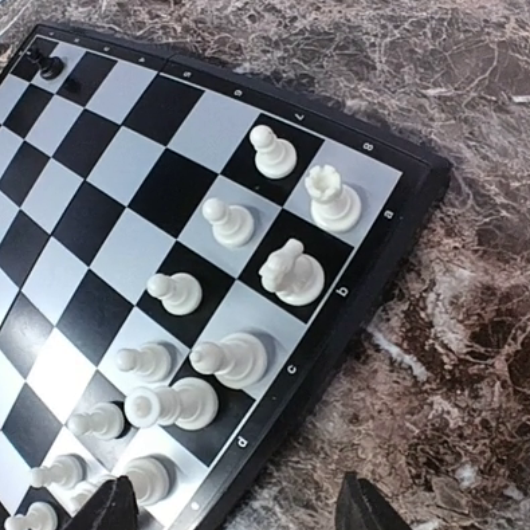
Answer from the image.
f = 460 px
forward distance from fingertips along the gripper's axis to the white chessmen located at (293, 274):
2.7 inches
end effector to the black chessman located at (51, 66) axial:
8.0 inches
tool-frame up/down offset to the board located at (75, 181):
Up 1.3 inches
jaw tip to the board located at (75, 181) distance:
6.7 inches
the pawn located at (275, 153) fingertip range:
4.6 inches
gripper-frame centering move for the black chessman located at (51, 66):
Left 4.2 inches, up 3.6 inches
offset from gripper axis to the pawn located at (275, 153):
Right 0.6 inches, up 2.2 inches
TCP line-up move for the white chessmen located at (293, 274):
Right 0.7 inches, up 0.9 inches
